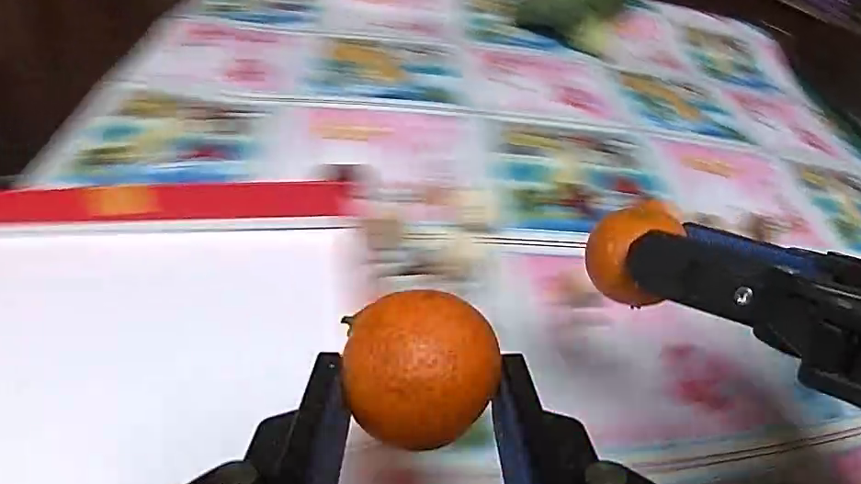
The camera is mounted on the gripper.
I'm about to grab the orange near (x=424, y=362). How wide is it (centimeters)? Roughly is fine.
roughly 3 cm
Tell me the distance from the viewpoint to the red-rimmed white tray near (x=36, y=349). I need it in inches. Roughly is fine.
roughly 8 in
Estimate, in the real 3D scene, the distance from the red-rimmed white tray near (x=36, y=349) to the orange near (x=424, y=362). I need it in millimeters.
roughly 210 mm
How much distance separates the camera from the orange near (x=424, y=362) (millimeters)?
roughly 101 mm
